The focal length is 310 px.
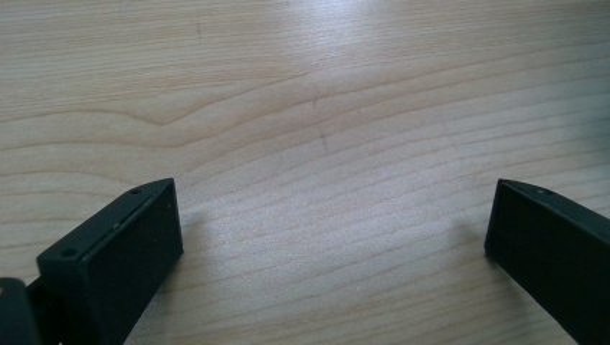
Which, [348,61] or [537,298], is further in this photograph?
[348,61]

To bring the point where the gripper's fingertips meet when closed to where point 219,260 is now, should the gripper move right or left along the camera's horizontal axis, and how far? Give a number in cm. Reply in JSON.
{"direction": "left", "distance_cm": 3.5}

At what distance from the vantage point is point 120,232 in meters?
0.06

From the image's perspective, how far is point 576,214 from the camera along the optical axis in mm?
63

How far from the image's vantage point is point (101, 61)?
0.13m

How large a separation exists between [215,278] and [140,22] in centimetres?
12.0

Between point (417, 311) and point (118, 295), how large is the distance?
0.248 feet

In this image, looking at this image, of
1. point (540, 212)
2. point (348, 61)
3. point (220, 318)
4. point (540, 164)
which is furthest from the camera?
point (348, 61)

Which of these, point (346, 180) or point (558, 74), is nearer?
point (346, 180)

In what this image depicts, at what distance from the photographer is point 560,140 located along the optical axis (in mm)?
113

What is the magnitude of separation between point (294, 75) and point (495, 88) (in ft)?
0.26

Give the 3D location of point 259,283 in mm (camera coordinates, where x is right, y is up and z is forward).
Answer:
(-13, -33, 92)

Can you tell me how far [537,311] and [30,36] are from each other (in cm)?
21.6

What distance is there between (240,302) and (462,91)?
0.365ft

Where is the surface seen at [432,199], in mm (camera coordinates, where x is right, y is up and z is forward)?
(42, -9, 103)

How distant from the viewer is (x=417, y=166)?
4.26 inches

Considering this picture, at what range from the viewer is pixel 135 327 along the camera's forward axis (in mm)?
87

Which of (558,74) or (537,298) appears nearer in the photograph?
(537,298)

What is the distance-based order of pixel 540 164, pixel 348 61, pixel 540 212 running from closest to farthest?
pixel 540 212 → pixel 540 164 → pixel 348 61

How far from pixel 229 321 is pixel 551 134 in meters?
0.13

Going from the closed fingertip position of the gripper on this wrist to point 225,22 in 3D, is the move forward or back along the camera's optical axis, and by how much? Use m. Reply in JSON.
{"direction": "forward", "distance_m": 0.026}

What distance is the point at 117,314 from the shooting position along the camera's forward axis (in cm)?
6.1

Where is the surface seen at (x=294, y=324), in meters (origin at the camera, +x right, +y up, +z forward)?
(-0.003, -0.042, 0.087)

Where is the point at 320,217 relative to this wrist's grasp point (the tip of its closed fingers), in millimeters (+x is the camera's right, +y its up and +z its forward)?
(-5, -7, -13)

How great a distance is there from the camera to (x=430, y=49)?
0.434 feet

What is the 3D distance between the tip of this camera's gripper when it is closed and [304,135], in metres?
0.02

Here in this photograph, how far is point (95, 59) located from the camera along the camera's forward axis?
130 millimetres
